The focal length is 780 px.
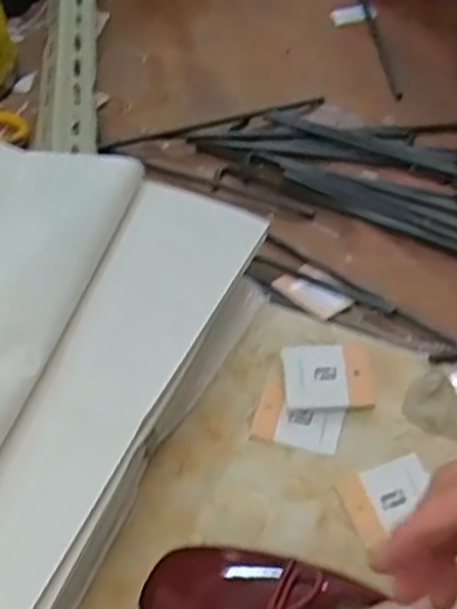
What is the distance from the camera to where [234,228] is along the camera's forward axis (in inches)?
19.02

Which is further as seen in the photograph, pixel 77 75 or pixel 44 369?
pixel 77 75

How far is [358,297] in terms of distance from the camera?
1.747ft

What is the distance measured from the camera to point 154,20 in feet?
2.482

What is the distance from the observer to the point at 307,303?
0.528 m

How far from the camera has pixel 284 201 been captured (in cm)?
60.4

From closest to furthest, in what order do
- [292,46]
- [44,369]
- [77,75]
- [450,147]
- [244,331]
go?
[44,369]
[244,331]
[77,75]
[450,147]
[292,46]

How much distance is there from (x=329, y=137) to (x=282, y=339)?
0.679 feet

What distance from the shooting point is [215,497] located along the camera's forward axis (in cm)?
44.8

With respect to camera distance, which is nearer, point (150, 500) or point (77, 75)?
point (150, 500)

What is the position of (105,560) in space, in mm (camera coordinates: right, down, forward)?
(-67, 140, 430)

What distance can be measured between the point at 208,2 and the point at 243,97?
0.137 meters

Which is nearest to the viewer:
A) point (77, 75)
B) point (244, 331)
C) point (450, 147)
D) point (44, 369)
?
point (44, 369)

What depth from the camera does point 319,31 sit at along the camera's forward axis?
0.734 m

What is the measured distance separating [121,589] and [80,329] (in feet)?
0.467

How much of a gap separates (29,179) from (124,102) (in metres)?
0.238

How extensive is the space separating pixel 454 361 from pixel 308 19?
1.334 ft

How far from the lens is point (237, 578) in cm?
39.9

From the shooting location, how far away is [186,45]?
2.404 ft

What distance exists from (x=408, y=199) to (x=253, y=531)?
279mm

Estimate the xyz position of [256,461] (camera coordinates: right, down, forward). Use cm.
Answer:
(1.6, 9.1, 46.0)

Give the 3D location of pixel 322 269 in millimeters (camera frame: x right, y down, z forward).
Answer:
(65, -25, 553)
